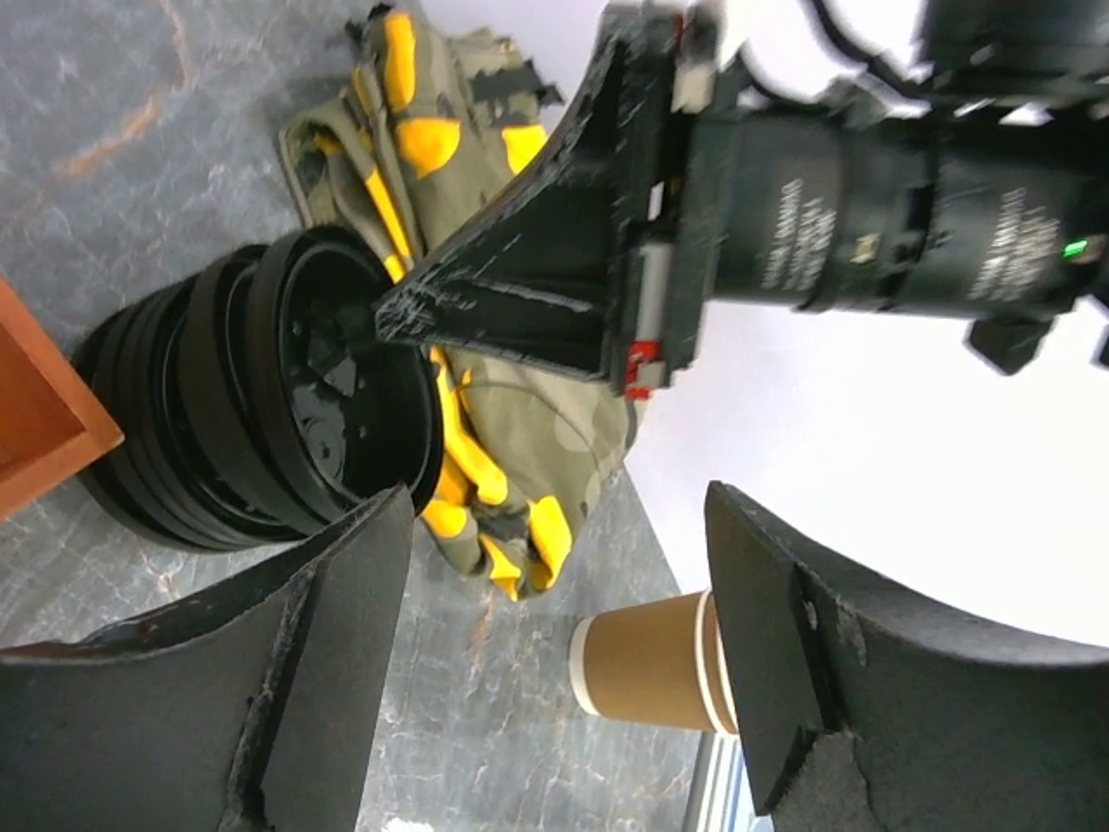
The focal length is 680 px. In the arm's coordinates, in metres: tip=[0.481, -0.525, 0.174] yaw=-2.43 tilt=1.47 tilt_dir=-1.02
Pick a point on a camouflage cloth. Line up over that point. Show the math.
Camouflage cloth: pixel (434, 125)
Spot straight below the gripper: (161, 597)
Gap right in the image ≈ 0.039 m
Gap up in the image ≈ 0.233 m
Image right, in the arm's axes = (cos(yaw), sin(yaw)) = (cos(-2.43), sin(-2.43)) = (-0.757, -0.653)
Image up, in the arm's axes = (-sin(yaw), cos(yaw)) = (0.653, -0.757)
Move = gap right × image right + gap up × image up = 0.039 × (-0.757, -0.653) + 0.233 × (0.653, -0.757) = (0.123, -0.202) m
Target = tip + move = (0.481, -0.525) + (0.123, -0.202) = (0.604, -0.727) m
Distance to move = √(0.123² + (-0.202)²) = 0.237 m
Lined up before the move (within 0.02 m)? 0.237 ≥ 0.02, so no
